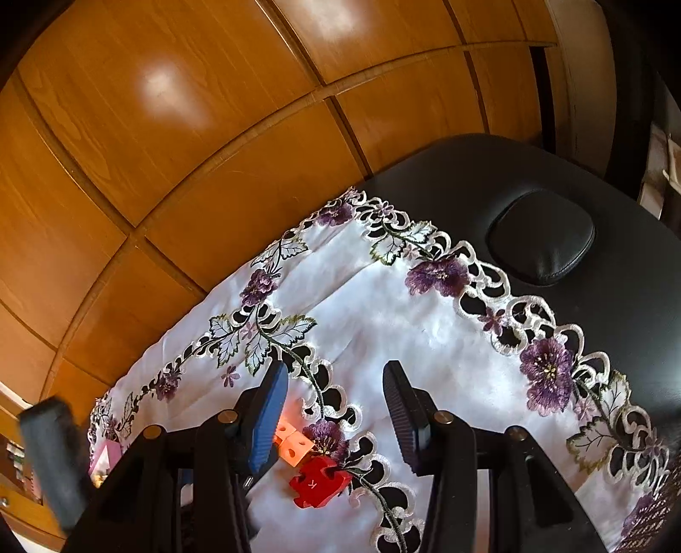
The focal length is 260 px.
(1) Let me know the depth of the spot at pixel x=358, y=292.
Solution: 26.8 centimetres.
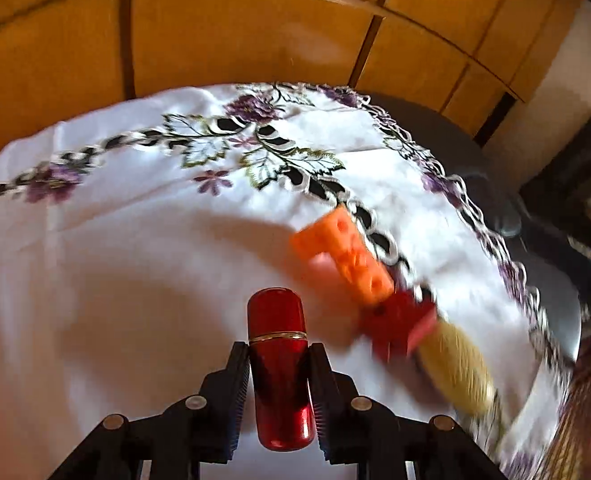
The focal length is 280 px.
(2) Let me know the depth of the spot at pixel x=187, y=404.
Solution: 6.5 centimetres.
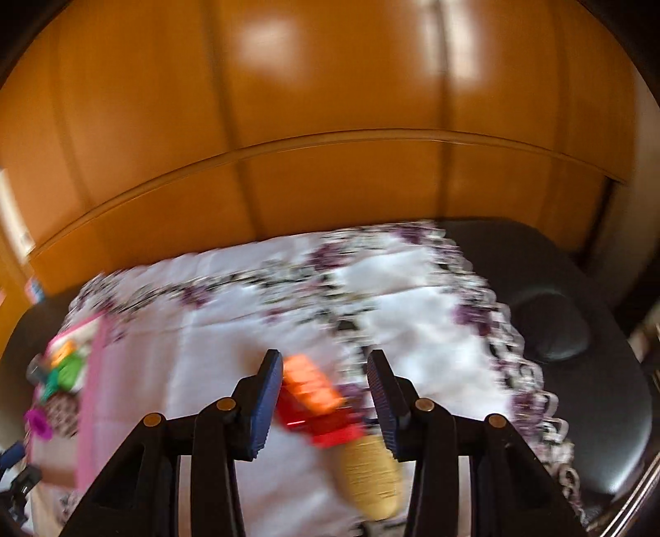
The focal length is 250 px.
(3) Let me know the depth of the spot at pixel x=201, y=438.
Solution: 5.9 centimetres.
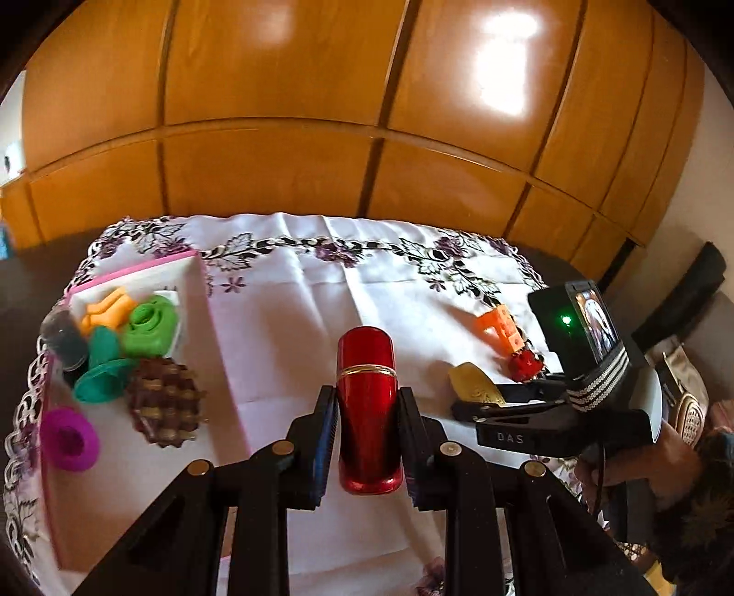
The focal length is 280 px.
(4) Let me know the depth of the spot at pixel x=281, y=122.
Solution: 36.1 centimetres.
